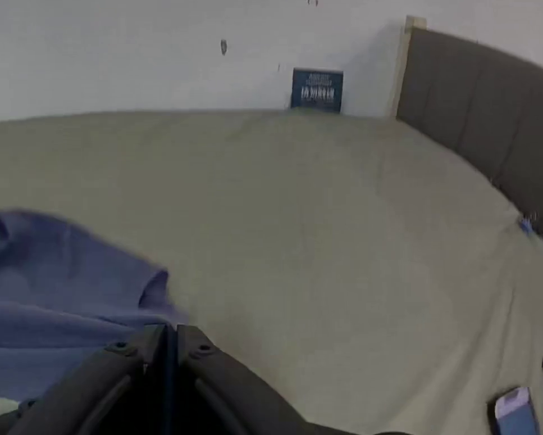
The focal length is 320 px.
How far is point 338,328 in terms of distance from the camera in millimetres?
339

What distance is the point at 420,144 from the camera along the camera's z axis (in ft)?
2.592

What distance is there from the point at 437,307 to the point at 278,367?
22.0cm

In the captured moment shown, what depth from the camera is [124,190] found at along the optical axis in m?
0.484

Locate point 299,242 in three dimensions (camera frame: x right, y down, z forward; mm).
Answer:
(38, 34, 442)

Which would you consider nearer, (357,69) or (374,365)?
(374,365)

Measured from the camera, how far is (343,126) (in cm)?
85.2

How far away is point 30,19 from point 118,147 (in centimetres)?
55.7

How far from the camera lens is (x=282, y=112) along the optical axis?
0.910m

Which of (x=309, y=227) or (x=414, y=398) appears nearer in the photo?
(x=414, y=398)

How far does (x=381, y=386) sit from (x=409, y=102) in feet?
2.845

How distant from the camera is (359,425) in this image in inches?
10.07

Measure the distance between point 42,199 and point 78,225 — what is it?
0.369ft

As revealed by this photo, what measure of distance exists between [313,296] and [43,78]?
965 mm

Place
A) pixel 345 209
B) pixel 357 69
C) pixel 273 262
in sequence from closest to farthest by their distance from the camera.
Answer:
1. pixel 273 262
2. pixel 345 209
3. pixel 357 69

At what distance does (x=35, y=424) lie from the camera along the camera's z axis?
4.2 cm

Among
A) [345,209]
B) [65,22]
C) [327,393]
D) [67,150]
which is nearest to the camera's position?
[327,393]

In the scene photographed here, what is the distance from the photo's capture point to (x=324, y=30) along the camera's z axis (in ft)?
2.913

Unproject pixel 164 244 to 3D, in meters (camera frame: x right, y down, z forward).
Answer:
(-0.137, 0.036, 0.399)

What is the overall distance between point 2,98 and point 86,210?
0.741 m

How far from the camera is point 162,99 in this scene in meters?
0.888

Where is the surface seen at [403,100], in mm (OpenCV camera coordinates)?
(441, -349, 946)

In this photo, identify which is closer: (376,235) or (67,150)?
(376,235)
